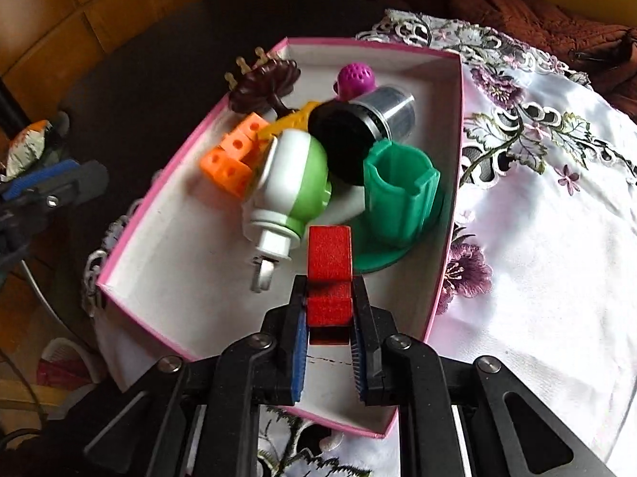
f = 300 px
To get to the red block located at <330, 257>, must the pink-rimmed box located at <178, 270> move right or left in the picture?
right
The pink-rimmed box located at <178, 270> stays put while the red block located at <330, 257> is moved to it. Is that move closer to the camera or farther from the camera?
farther
